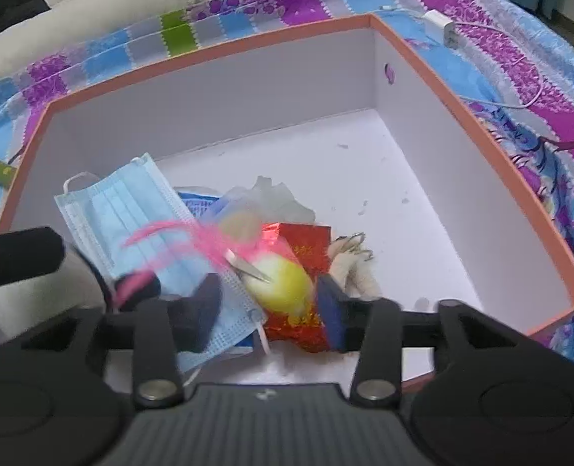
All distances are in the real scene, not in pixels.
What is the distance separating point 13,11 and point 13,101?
0.45m

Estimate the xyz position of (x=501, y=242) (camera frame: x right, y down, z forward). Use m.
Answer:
(0.133, 0.009, 0.205)

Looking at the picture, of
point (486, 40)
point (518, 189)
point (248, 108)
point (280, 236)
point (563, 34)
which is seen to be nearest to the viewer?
point (518, 189)

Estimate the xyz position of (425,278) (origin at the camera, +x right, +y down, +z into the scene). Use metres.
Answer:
(0.107, 0.037, 0.276)

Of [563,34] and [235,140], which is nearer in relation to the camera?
[235,140]

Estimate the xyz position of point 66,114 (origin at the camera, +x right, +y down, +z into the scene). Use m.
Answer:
(-0.220, -0.113, 0.311)

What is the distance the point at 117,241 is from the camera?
26.2 centimetres

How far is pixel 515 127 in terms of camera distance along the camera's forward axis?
0.34 m

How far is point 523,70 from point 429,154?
0.885 feet

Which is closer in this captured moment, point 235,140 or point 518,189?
point 518,189

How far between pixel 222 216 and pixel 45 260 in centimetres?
18.1

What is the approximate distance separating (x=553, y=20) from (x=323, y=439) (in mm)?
2367

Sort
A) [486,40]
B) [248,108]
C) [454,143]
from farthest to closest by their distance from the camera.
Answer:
[486,40] > [248,108] > [454,143]

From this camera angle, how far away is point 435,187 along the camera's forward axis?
292mm

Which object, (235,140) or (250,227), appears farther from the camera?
(235,140)

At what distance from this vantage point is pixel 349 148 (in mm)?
364

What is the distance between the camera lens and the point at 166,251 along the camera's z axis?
256 mm

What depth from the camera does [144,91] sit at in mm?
319

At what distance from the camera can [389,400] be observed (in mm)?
58

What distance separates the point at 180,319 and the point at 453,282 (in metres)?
0.24

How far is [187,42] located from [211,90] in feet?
0.80

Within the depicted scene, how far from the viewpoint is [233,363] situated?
256mm

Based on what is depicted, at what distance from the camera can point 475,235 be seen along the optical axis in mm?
241
